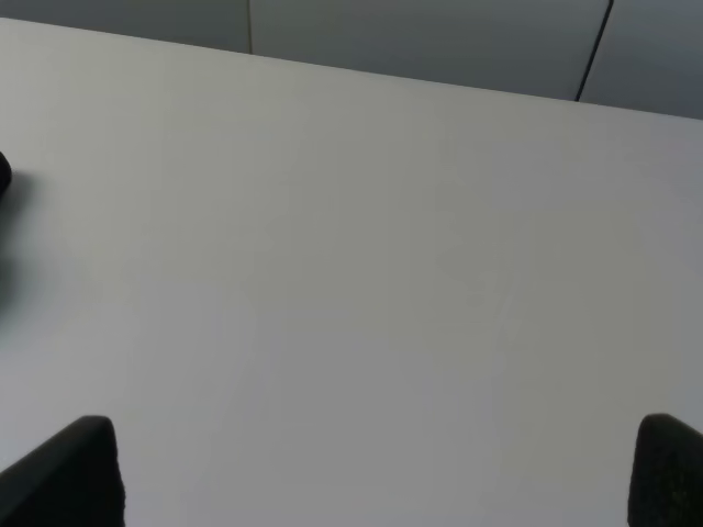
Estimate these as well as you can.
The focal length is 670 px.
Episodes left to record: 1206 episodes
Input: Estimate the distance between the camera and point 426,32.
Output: Judging by eye, point 426,32 is 27.3 inches from the camera.
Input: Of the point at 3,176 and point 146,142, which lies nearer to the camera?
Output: The point at 3,176 and point 146,142 differ in depth, and the closer of them is the point at 3,176.
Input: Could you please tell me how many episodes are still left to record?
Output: There are 1206 episodes left to record.
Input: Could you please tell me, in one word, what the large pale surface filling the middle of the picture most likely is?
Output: Table
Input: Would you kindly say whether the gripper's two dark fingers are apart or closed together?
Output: Open, wide apart
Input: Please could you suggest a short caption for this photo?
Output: Gripper above a mostly bare white surface
